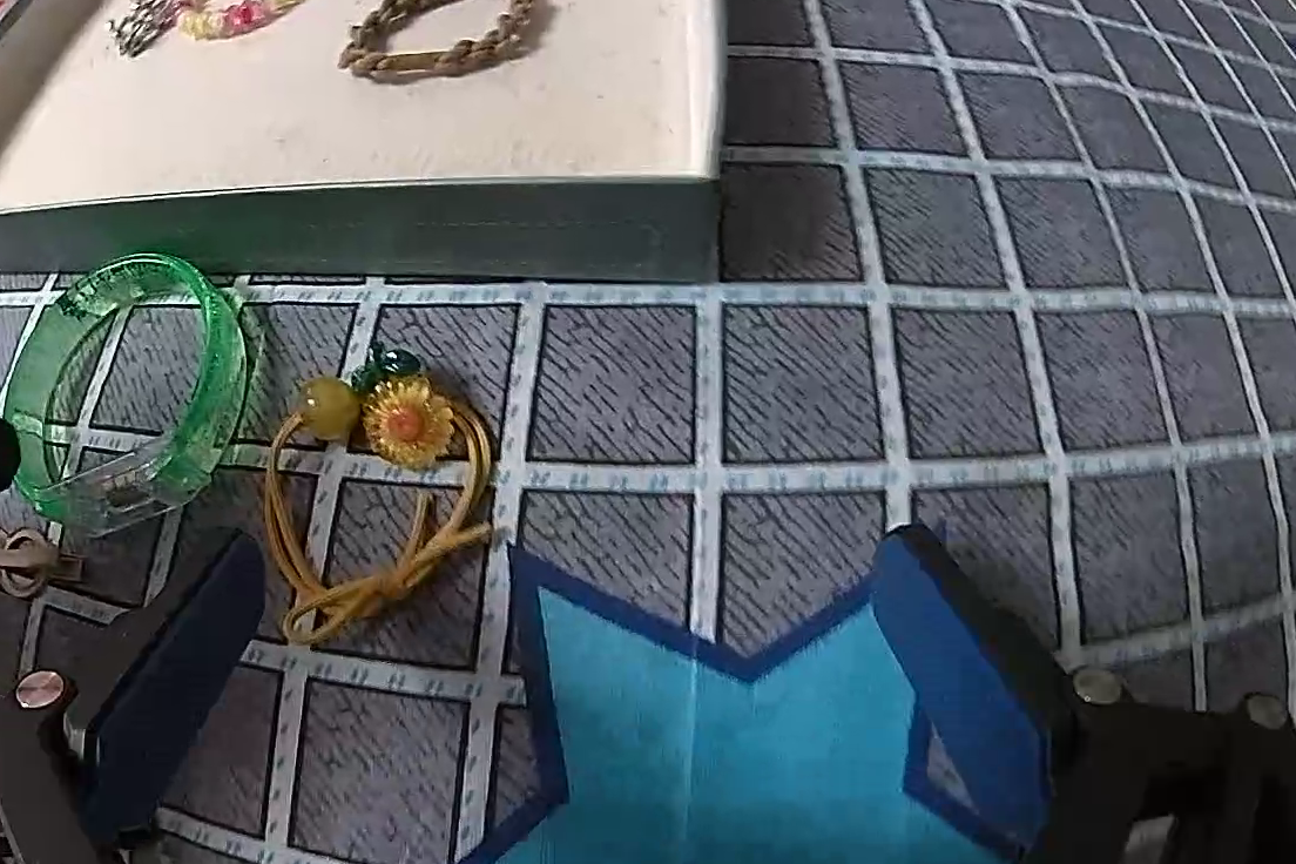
Q1. The flower charm at [405, 414]: how wide in inches? Leave out the unit.
A1. 0.8

Q2. Which one is more distant from the lens: the blue star or the cream tray?
A2. cream tray

